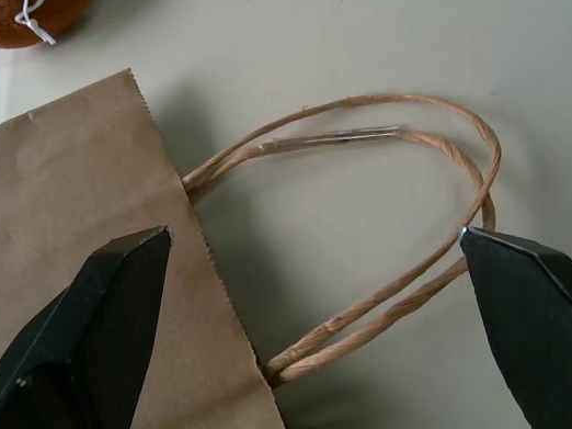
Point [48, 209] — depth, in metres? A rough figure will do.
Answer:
0.16 m.
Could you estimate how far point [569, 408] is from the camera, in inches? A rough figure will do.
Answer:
3 in.
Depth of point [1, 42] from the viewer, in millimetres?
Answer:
224 mm.
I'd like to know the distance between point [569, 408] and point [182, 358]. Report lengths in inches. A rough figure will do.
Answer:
4 in.
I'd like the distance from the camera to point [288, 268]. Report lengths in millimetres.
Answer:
148 mm.
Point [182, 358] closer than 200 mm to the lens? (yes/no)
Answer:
Yes.
